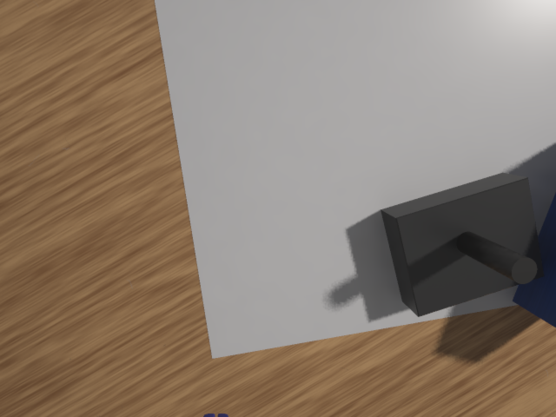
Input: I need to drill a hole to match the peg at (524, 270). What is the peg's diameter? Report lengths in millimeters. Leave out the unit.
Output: 12
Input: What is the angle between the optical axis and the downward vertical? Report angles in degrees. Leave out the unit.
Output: 13
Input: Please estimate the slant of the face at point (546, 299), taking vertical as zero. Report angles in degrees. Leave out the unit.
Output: 0
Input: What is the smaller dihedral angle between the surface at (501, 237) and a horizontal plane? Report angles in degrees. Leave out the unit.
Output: 0
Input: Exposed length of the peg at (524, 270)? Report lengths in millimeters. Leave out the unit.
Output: 48
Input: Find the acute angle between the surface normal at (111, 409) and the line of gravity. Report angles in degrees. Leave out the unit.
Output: 0
